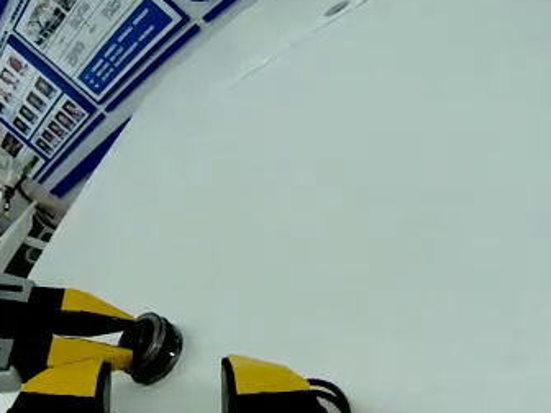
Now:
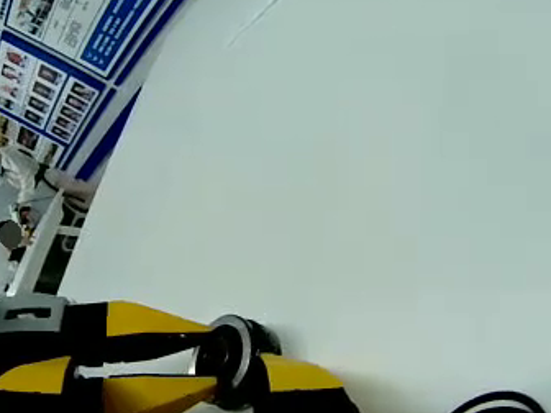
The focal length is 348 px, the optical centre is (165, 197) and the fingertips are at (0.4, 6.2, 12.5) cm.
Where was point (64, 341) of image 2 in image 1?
[30, 310]
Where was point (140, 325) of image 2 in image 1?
[85, 307]
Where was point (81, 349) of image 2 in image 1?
[43, 318]
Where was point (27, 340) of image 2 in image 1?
[3, 305]
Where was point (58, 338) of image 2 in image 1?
[26, 307]
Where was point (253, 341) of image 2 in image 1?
[164, 333]
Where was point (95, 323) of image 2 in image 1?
[54, 301]
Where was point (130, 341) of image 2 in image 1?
[77, 317]
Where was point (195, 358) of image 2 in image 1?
[120, 336]
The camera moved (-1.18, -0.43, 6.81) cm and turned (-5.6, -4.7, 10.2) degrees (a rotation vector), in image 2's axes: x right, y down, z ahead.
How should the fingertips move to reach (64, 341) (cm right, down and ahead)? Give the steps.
Same point in image 1: (30, 310)
Lens distortion: large, but it has little effect on this depth
Without the rotation = (30, 310) rotated by (5.6, 4.7, -10.2) degrees = (83, 290)
Parallax in y = 290 − 341 = -51 px
Pixels from centre = 290 − 197 = 93 px
Depth = (focal length × move down − pixels from centre × move ahead) ÷ parallax = (348 × (-0.43) − 93 × 6.81) ÷ (-51) = (-149.64 − 633.33) ÷ (-51) = -782.97 ÷ (-51) = 15.4 cm
Right of the camera ≈ -4.9 cm
Down from the camera ≈ 7.0 cm
From the fingertips = (right, down, depth) − fingertips = (-4.9, 7.0, 15.4) − (0.4, 6.2, 12.5) = (-5.3, 0.8, 2.9) cm
Would the fingertips close on that exact spot? no
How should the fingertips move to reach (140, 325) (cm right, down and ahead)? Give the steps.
Same point in image 1: (85, 307)
Lens distortion: small
Without the rotation = (85, 307) rotated by (5.6, 4.7, -10.2) degrees = (133, 279)
Parallax in y = 279 − 325 = -46 px
Pixels from centre = 279 − 197 = 82 px
Depth = (focal length × move down − pixels from centre × move ahead) ÷ parallax = (348 × (-0.43) − 82 × 6.81) ÷ (-46) = (-149.64 − 558.42) ÷ (-46) = -708.06 ÷ (-46) = 15.4 cm
Right of the camera ≈ -1.2 cm
Down from the camera ≈ 5.9 cm
From the fingertips = (right, down, depth) − fingertips = (-1.2, 5.9, 15.4) − (0.4, 6.2, 12.5) = (-1.6, -0.3, 2.9) cm
Would the fingertips close on that exact spot? no
